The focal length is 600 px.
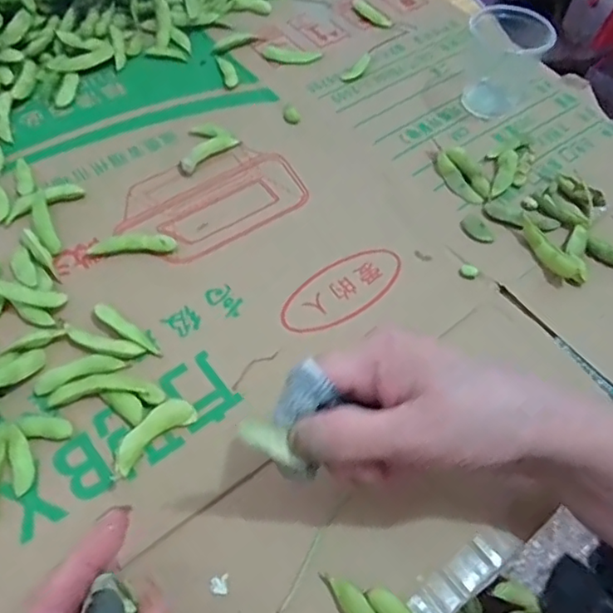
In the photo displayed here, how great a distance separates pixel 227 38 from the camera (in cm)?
52.1

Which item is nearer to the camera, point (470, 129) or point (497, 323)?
point (497, 323)

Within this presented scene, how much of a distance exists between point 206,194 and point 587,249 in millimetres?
277

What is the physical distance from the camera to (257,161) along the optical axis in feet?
1.504

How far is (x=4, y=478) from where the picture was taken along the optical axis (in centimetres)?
30.7

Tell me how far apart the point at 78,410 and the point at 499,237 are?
298mm

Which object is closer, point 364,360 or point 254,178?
point 364,360

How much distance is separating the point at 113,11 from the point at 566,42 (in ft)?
4.613

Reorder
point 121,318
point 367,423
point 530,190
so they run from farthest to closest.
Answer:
point 530,190, point 121,318, point 367,423

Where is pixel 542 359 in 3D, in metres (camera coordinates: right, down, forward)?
(0.149, 0.033, 0.375)

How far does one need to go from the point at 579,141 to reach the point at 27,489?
466mm

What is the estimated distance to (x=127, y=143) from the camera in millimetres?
461

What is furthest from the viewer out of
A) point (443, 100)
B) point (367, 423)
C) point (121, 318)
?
point (443, 100)

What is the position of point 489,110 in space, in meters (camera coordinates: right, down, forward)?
(0.154, -0.165, 0.502)

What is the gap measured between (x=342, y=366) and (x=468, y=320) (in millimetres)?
151

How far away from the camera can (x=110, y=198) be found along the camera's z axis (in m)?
0.427

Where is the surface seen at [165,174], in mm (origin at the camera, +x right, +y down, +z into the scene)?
(-105, -98, 442)

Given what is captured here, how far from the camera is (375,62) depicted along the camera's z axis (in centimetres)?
53.0

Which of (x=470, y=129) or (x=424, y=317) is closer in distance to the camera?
(x=424, y=317)

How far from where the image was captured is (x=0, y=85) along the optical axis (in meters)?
0.475

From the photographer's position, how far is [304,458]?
0.852 feet

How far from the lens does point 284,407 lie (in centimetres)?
26.6

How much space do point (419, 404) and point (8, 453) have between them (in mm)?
215
